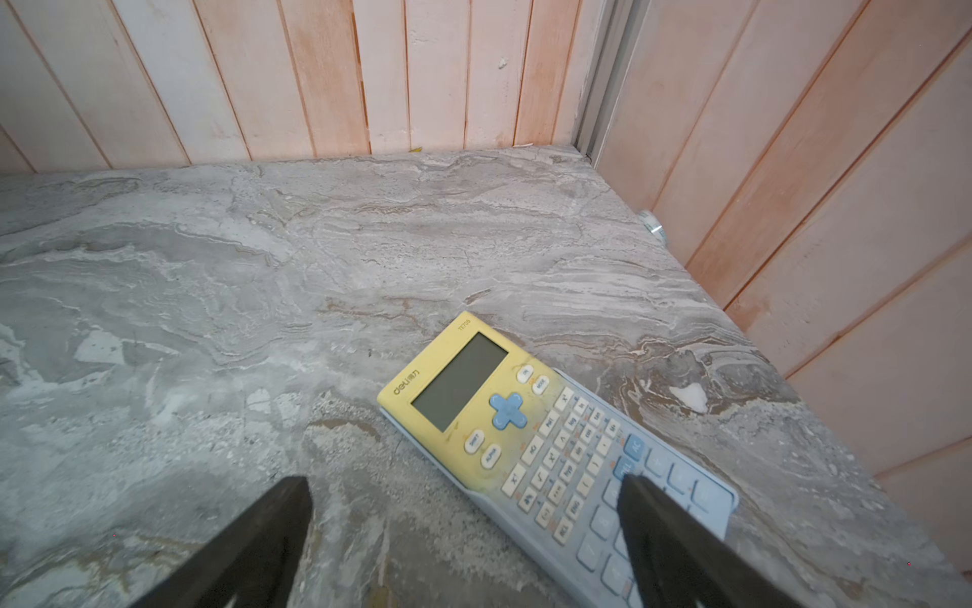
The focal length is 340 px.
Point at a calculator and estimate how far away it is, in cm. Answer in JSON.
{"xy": [474, 389], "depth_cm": 18.9}
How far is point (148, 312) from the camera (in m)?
0.226
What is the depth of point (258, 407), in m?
0.189
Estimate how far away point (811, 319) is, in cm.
23.6
